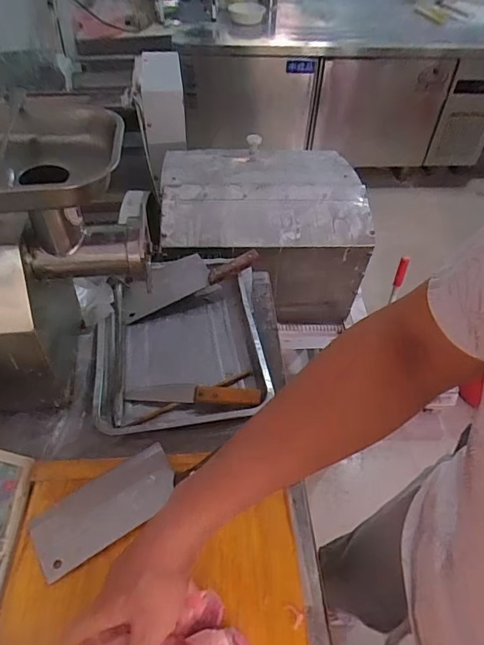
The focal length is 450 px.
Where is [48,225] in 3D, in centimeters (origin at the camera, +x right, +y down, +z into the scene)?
(-25.5, -12.9, 59.3)

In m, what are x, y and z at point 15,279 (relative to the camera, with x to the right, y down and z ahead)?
(-0.292, -0.055, 0.580)

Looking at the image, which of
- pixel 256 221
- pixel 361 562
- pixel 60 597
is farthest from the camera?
pixel 256 221

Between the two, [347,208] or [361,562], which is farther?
[347,208]

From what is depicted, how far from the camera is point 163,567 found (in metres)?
0.35

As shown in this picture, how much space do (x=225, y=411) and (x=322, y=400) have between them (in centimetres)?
38.9

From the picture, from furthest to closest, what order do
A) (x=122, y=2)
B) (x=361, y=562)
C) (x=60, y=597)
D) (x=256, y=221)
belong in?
1. (x=122, y=2)
2. (x=256, y=221)
3. (x=361, y=562)
4. (x=60, y=597)

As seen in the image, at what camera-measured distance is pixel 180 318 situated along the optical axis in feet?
3.01

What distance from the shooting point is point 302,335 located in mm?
1312

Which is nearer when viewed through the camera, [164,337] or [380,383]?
[380,383]

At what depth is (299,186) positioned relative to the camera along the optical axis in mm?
1180

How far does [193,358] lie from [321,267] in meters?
0.51

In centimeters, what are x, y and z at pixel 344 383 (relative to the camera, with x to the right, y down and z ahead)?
(8.5, 5.0, 37.2)

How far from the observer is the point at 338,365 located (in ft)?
1.21

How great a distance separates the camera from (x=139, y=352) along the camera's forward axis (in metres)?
0.84

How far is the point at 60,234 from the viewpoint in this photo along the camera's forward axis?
0.60m

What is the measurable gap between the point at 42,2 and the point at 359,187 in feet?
4.64

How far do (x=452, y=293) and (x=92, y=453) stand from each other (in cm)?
59.0

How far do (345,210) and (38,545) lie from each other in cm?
97.5

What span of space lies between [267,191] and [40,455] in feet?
2.67

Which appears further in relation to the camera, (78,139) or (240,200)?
(240,200)

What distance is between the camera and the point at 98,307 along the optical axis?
2.858 feet

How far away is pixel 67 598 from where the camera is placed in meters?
0.53
